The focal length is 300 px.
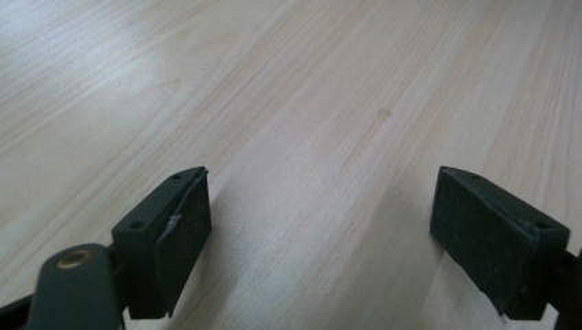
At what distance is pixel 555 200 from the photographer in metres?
0.11

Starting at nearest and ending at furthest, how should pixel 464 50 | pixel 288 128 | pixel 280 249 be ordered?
pixel 280 249
pixel 288 128
pixel 464 50

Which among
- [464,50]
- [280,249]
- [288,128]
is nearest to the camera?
[280,249]

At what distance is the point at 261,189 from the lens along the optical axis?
4.45 inches

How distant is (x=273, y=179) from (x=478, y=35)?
0.13 meters

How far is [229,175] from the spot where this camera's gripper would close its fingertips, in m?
0.03

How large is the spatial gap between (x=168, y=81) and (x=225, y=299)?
0.10 meters

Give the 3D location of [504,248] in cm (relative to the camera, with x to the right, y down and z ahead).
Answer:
(4.7, 1.8, 6.5)

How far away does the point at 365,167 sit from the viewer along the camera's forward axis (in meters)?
0.12

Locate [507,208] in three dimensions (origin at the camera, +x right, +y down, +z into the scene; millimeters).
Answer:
(48, 10, 66)

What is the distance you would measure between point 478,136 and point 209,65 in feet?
0.41

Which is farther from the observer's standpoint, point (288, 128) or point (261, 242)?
point (288, 128)

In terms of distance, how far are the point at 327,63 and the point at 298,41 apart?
21mm

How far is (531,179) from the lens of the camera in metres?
0.11

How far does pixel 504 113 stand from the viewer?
13.0 centimetres

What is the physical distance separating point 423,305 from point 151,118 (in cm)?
12.6

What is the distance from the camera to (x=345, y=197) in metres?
0.11

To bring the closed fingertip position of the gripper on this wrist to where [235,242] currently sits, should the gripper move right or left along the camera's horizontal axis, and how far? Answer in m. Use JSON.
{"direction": "left", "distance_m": 0.029}

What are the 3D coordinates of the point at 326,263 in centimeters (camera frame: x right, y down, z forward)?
(1.2, 3.3, 10.0)

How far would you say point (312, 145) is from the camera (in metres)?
0.12

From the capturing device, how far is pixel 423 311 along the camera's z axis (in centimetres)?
9.3

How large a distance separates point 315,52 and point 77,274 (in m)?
0.13

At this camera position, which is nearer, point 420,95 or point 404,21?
point 420,95

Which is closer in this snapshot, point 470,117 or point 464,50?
point 470,117

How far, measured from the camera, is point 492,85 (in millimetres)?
138

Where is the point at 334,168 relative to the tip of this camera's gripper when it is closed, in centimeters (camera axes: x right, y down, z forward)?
(0.7, -0.6, 0.4)

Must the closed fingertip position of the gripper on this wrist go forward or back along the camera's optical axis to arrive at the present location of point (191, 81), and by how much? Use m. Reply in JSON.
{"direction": "forward", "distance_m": 0.026}
